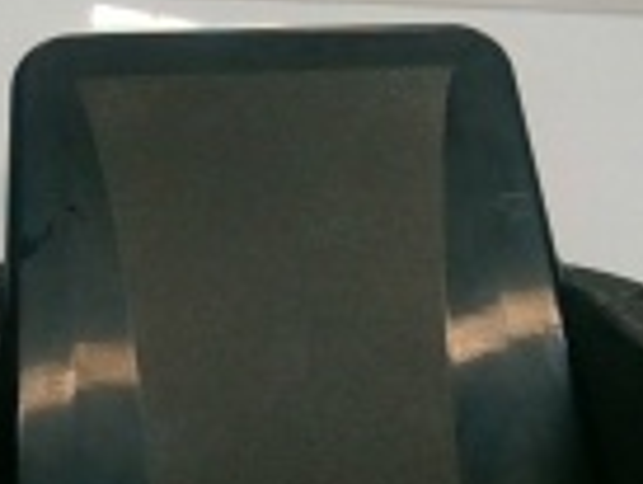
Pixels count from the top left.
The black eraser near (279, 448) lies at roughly 3.2 inches from the camera.
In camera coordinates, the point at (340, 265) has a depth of 3.6 inches.
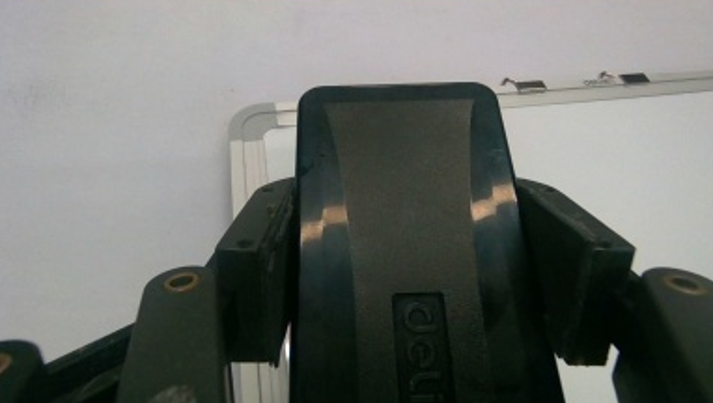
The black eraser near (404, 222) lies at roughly 3.3 inches from the camera.
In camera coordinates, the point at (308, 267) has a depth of 3.2 inches.
